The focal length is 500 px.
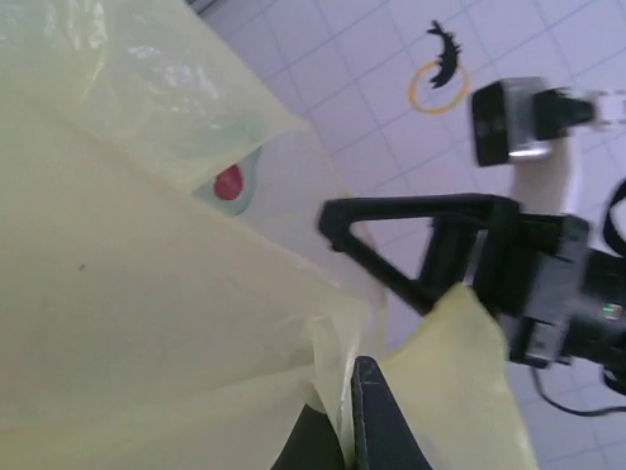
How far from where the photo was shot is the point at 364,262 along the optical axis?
0.235 m

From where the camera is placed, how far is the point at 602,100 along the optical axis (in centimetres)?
21.9

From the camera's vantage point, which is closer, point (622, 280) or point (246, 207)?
point (622, 280)

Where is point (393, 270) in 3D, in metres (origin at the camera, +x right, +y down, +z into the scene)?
(0.038, 0.017, 0.234)

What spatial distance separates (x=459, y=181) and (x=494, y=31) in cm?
19.4

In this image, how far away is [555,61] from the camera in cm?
57.4

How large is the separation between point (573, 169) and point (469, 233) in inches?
2.34

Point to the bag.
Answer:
[104, 285]

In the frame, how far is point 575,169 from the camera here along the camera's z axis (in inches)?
8.94

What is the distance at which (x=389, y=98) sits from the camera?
663 millimetres

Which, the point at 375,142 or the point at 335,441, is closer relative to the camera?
the point at 335,441

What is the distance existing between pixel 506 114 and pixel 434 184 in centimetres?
43.1

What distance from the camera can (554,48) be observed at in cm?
57.3

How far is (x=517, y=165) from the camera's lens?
25.3cm

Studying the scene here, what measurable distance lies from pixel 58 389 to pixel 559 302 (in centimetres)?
24.8

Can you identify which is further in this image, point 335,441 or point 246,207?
point 246,207

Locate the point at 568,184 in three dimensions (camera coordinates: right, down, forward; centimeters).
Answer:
(12.1, -2.4, 22.6)

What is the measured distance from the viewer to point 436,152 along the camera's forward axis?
650 millimetres
